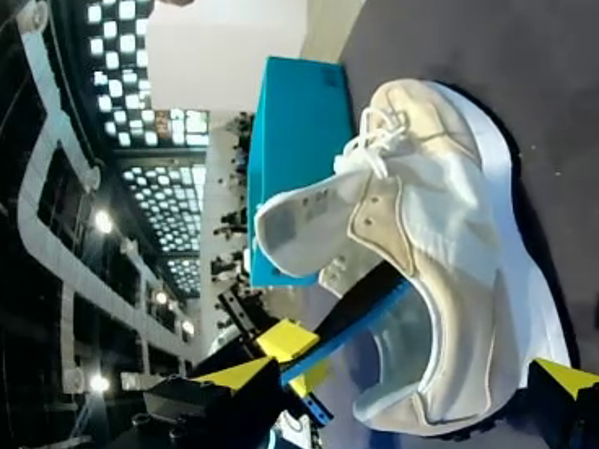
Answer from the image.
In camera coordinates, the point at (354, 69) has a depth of 521 mm.
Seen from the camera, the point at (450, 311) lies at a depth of 148 mm.
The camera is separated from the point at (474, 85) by 234 mm.
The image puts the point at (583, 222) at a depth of 139 mm.
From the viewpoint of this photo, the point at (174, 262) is 7661 mm away.
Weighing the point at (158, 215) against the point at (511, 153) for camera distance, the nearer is the point at (511, 153).
